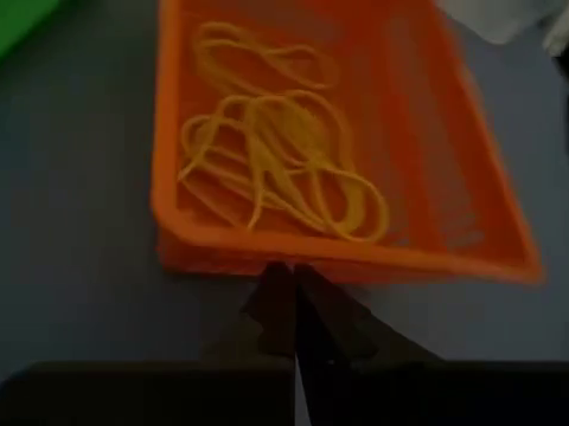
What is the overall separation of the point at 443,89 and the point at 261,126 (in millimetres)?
78

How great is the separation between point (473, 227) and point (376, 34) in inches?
4.55

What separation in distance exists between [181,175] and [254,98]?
52mm

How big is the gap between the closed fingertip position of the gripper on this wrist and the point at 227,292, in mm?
32

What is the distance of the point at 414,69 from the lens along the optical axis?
18.1 cm

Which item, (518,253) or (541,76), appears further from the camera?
(541,76)

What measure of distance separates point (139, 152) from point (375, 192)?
100 mm

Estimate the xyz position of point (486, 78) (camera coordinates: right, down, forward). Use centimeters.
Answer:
(15.6, -10.4, 30.7)

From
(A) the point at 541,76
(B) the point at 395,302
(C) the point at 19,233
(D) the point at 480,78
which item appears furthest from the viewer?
(A) the point at 541,76

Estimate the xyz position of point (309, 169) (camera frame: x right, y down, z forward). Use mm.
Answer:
(10, -18, 164)

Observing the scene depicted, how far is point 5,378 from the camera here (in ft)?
0.303

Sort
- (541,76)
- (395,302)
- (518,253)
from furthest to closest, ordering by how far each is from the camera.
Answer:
(541,76)
(395,302)
(518,253)

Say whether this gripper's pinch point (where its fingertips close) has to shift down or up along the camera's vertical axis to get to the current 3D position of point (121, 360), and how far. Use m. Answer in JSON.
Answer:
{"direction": "down", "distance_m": 0.022}

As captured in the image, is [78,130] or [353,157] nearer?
[78,130]

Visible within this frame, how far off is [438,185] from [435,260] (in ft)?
0.203

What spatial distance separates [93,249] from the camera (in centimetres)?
11.6

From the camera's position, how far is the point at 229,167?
0.491 ft

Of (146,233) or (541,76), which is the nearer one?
(146,233)

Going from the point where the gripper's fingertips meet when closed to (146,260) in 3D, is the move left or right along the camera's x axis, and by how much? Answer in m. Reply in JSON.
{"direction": "left", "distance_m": 0.048}

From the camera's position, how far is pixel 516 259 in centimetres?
13.1

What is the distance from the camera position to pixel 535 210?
25.1 centimetres

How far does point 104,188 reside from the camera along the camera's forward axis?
4.97 inches

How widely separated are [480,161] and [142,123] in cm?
12.8

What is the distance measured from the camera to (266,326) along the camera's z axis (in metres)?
0.069

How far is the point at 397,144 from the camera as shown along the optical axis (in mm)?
188

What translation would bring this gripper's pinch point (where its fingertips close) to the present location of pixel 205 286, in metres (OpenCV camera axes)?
(-0.030, 0.005, 0.018)

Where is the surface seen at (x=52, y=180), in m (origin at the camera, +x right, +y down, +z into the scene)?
(-0.075, -0.011, 0.119)
